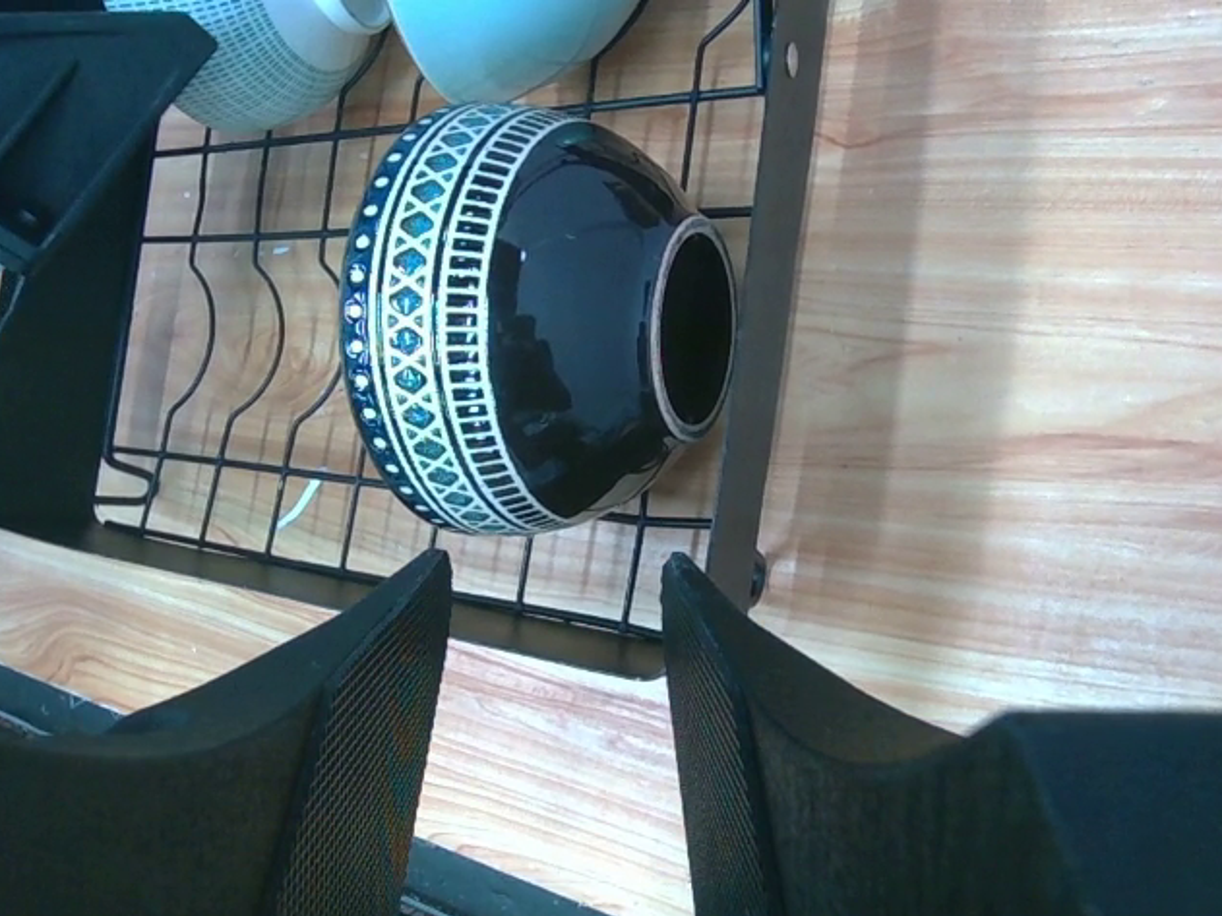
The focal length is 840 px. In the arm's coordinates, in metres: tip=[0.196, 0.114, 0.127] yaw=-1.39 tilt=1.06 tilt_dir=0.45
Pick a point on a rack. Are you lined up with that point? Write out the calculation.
Rack: at (163, 421)
Where the gripper would land, going straight down: (735, 570)
Gap right in the picture ~ -0.262 m
Gap up in the picture ~ 0.065 m
Picture right, in the arm's axes = (cos(yaw), sin(yaw)) = (cos(-1.39), sin(-1.39)) = (0.180, -0.984)
Picture up, in the arm's axes = (-sin(yaw), cos(yaw)) = (0.984, 0.180)
Move = gap right * picture right + gap up * picture up = -0.262 * (0.180, -0.984) + 0.065 * (0.984, 0.180) = (0.017, 0.270) m
Target = tip + move = (0.196, 0.114) + (0.017, 0.270) = (0.213, 0.384) m
Length of the move = sqrt(0.017**2 + 0.270**2) = 0.271 m
Lined up (within 0.02 m)? 0.271 >= 0.02, so no
